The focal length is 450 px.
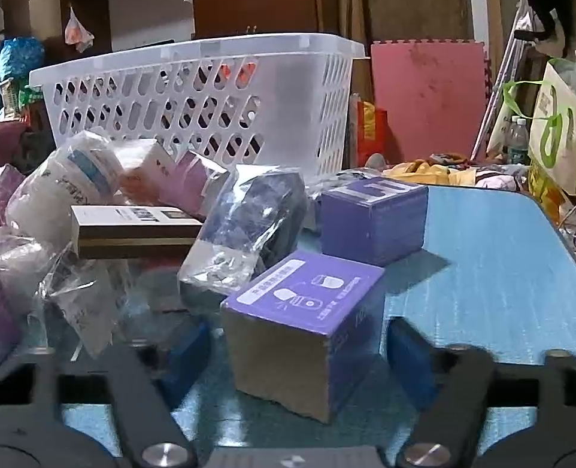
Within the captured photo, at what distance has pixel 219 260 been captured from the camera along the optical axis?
0.559ft

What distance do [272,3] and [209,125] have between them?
2359mm

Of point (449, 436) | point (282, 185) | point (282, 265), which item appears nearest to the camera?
point (449, 436)

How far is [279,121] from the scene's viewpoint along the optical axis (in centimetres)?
29.0

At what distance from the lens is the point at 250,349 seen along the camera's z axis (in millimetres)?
139

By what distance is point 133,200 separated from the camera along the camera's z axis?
24.5 cm

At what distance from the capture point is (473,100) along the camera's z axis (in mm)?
2530

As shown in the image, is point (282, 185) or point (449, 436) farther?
point (282, 185)

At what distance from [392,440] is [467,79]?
9.205 ft

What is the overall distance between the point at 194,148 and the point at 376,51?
262.2 cm

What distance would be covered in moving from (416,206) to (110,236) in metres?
0.166

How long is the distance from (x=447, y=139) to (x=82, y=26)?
9.201 ft

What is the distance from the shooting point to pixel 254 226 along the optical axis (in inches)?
7.17

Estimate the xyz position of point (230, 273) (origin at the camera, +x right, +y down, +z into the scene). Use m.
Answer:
(-0.021, 0.015, 0.166)

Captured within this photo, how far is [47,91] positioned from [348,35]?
8.316 feet

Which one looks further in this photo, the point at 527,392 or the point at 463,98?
the point at 463,98

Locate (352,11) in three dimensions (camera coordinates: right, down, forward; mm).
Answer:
(399, -1382, 2523)

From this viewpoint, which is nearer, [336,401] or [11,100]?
[336,401]

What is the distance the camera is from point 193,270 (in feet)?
0.548

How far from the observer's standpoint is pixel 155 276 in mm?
196

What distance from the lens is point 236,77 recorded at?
10.94 inches

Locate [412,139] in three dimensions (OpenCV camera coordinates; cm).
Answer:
(78.7, -59.3, 270.8)

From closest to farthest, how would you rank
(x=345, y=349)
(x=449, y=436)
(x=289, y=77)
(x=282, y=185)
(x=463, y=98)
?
(x=449, y=436) → (x=345, y=349) → (x=282, y=185) → (x=289, y=77) → (x=463, y=98)
